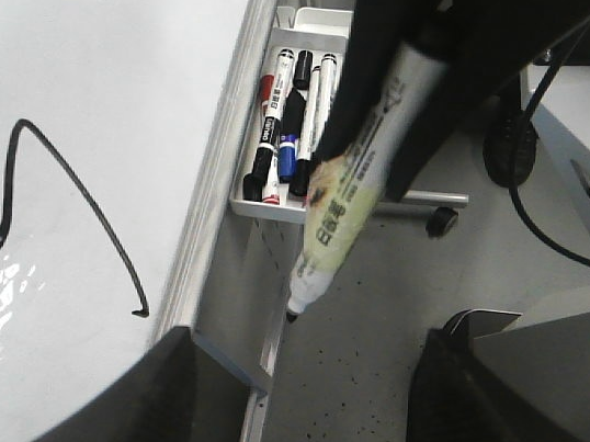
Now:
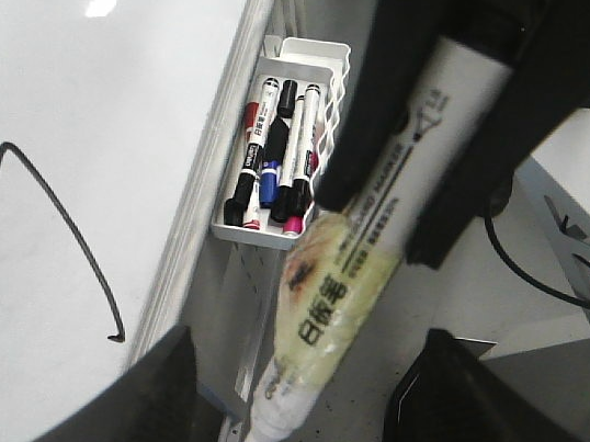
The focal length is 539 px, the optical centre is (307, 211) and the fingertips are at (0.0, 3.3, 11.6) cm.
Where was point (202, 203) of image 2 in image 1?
[220, 177]
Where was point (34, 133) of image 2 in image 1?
[50, 109]
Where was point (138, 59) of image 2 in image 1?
[152, 36]
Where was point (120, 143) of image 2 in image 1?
[135, 118]
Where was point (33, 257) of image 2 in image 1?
[54, 233]
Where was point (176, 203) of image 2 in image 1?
[194, 177]
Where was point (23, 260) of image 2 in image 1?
[45, 237]
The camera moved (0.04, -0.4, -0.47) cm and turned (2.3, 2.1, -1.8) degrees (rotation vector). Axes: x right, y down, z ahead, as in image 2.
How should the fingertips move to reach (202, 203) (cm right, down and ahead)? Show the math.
Same point in image 1: (220, 177)
Lens distortion: small
Without the rotation = (220, 177) rotated by (-2.3, -2.1, 1.8) degrees = (201, 195)
Parallax in y = 195 - 203 = -8 px, too small to triangulate
Depth ≈ 30.3 cm
Right of the camera = (x - centre x) × depth / focal length = (202 - 307) × 30.3 / 539 = -5.9 cm
Down from the camera = (y - centre y) × depth / focal length = (203 - 211) × 30.3 / 539 = -0.4 cm
From the fingertips = (right, down, depth) - fingertips = (-5.9, -0.4, 30.3) - (0.0, 3.3, 11.6) = (-5.9, -3.7, 18.7) cm
Is that point where the fingertips would close? no
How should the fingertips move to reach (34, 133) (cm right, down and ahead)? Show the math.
Same point in image 1: (50, 109)
Lens distortion: small, but the shift is too small to rely on once the turn is undone
Depth ≈ 25.4 cm
Right of the camera ≈ -12.7 cm
Down from the camera ≈ -3.7 cm
From the fingertips = (right, down, depth) - fingertips = (-12.7, -3.7, 25.4) - (0.0, 3.3, 11.6) = (-12.7, -7.0, 13.8) cm
Is that point where the fingertips would close? no
